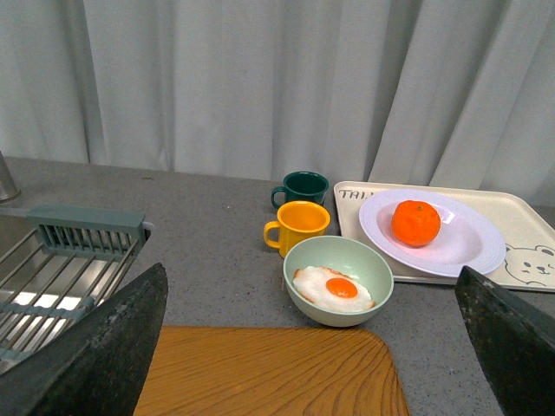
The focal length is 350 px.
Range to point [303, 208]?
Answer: 52.6 cm
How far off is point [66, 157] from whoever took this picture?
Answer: 74.6 cm
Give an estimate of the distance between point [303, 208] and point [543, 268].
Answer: 38.7 cm
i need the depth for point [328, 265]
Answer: 47.8 cm
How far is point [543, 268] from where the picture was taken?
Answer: 53.4 cm
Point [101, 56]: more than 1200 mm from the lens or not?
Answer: no
